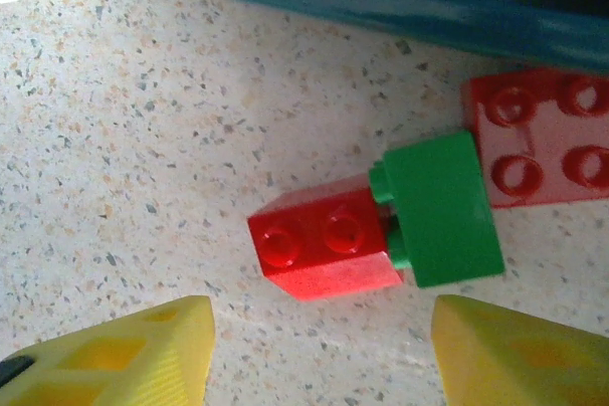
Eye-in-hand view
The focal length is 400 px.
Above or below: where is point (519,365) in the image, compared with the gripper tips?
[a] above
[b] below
[b]
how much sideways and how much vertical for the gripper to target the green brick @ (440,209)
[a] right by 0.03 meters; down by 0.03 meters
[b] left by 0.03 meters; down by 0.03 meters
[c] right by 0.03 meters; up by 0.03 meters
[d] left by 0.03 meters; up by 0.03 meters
[c]
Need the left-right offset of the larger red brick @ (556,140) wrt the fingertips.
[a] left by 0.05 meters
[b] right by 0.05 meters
[b]
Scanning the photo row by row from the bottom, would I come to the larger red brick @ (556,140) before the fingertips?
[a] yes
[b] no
[b]
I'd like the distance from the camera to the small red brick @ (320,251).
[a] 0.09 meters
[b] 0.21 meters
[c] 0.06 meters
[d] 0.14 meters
[a]
